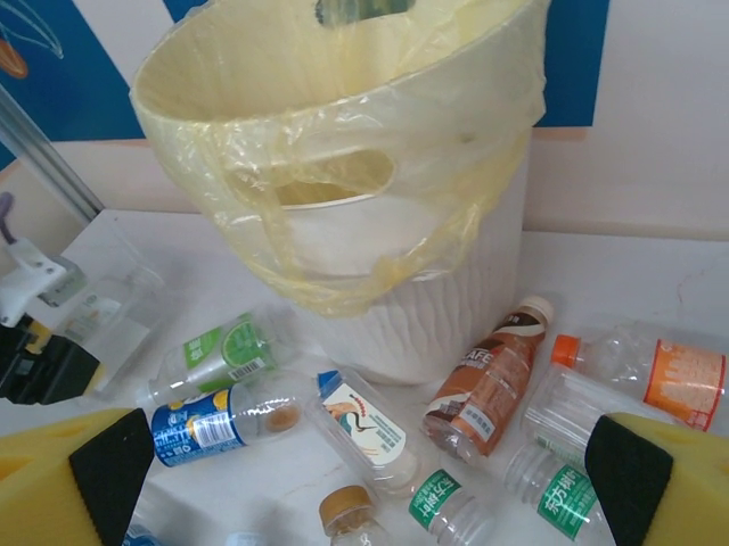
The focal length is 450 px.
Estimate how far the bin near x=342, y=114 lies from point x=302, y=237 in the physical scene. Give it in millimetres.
76 mm
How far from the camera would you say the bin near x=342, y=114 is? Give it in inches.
7.6 in
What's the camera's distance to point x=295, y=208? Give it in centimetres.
23.2 cm
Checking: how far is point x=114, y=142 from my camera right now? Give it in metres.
0.662 m
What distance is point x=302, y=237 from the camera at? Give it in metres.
0.247 m
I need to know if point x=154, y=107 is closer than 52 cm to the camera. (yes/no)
yes
